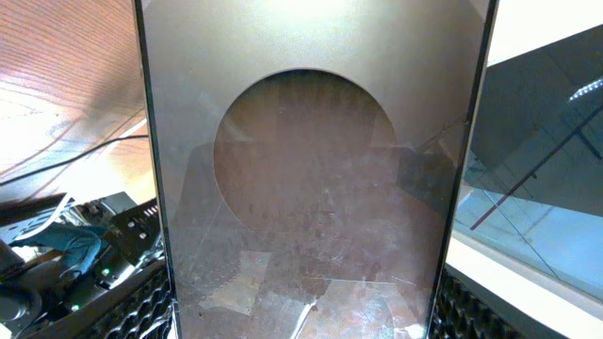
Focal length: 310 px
Could you estimate how far the point at [321, 212] is from the camera (metres)?
0.082 m
Work out how far the phone located at [311, 188] is from the camera's viewpoint. Use metres.
0.080 m
please estimate depth for the point at [191, 105]
Use metres.
0.073 m
